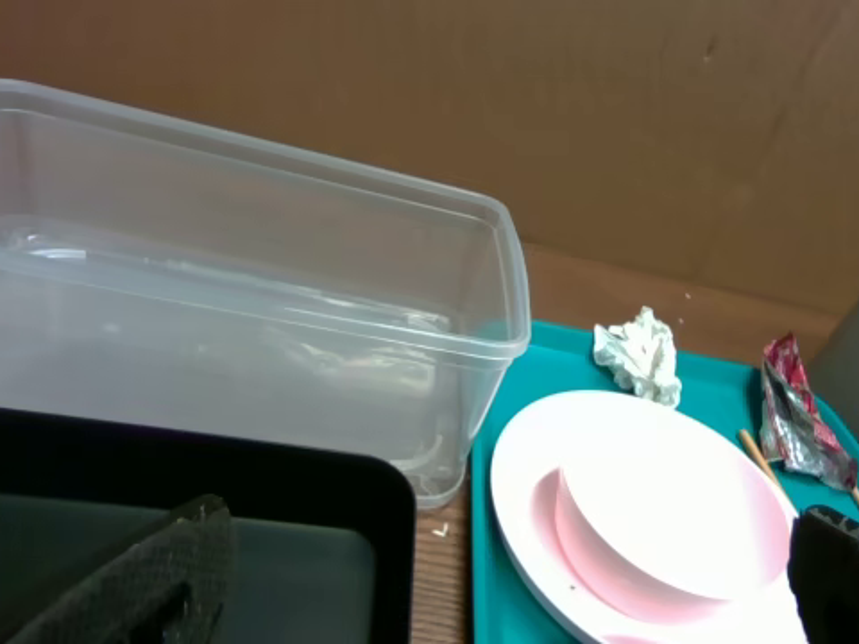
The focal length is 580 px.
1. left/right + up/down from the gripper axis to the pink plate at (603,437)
Right: 5.6 cm / down: 15.2 cm
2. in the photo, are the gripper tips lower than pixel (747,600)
No
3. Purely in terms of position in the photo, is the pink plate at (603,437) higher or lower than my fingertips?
Higher
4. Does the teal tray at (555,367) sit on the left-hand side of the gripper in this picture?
No
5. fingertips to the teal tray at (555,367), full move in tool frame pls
Right: 3.0 cm / down: 14.9 cm / forward: 30.5 cm
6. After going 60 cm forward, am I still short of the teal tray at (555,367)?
No
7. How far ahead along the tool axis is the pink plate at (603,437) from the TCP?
22.6 cm
